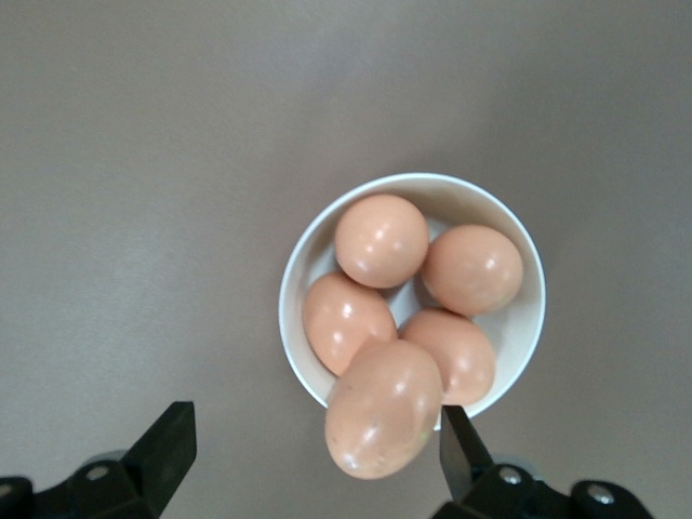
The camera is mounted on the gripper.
What distance is the orange-brown egg at column 347, row 314 from the camera at?
[A] 19cm
[B] 33cm
A
Which of these two is further from the camera: the bowl, the brown egg at column 385, row 400?
[A] the brown egg
[B] the bowl
B
The brown egg at column 385, row 400: how wide?
[A] 12cm
[B] 27cm
[C] 3cm
[D] 6cm
D
